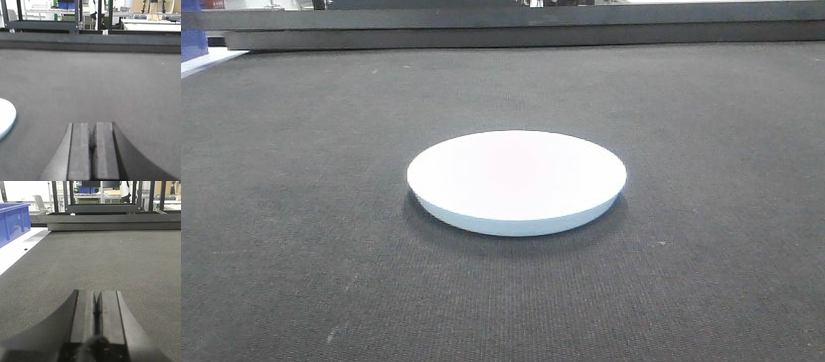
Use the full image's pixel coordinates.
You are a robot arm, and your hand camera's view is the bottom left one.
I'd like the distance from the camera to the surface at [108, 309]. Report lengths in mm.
About 95 mm
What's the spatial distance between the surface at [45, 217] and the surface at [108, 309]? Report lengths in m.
About 0.93 m
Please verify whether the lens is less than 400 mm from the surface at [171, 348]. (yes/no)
Yes
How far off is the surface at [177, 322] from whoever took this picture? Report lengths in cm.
About 31 cm
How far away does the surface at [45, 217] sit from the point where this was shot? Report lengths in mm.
About 945 mm
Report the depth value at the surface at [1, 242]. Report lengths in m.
About 0.83 m
